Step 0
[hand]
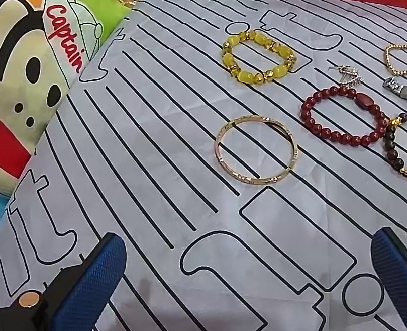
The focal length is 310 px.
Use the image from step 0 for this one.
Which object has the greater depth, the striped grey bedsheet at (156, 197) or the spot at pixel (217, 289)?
striped grey bedsheet at (156, 197)

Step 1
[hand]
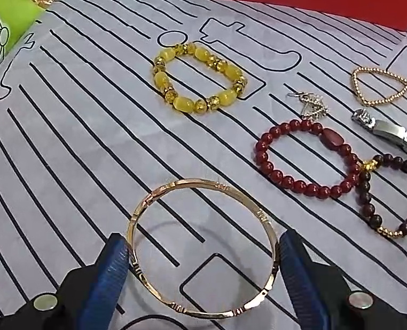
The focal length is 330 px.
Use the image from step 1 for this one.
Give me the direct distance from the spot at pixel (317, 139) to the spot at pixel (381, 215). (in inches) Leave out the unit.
2.6

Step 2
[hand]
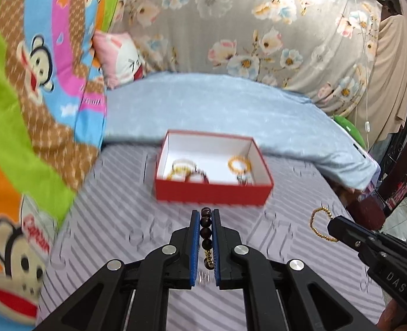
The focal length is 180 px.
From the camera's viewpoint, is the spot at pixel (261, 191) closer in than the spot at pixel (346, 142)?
yes

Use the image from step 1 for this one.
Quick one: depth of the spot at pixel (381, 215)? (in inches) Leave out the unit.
6.9

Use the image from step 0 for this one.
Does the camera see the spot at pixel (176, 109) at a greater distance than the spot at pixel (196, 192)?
yes

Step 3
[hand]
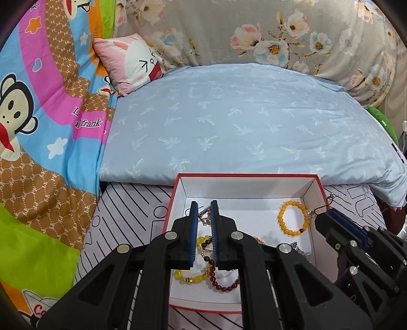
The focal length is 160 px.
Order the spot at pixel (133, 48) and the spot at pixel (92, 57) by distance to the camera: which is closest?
spot at pixel (92, 57)

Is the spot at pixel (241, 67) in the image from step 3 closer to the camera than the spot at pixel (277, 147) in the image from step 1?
no

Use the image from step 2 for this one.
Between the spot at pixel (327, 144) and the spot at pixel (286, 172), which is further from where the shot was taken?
spot at pixel (327, 144)

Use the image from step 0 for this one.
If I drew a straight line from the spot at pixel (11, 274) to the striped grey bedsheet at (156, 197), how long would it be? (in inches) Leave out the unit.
5.3

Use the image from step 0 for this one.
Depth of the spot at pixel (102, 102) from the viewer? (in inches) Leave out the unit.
10.8

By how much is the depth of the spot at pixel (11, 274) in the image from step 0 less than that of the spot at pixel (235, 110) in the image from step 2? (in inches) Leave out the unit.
20.2

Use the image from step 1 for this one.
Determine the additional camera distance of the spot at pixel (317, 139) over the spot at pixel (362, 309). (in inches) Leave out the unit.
5.6

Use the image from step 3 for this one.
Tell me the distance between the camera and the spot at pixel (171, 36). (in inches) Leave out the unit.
25.6

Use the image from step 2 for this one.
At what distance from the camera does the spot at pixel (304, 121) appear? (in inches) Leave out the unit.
31.2

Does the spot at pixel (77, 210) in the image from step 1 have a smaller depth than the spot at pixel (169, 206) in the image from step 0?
yes

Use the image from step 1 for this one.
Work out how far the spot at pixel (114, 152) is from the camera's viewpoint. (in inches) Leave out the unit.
7.8

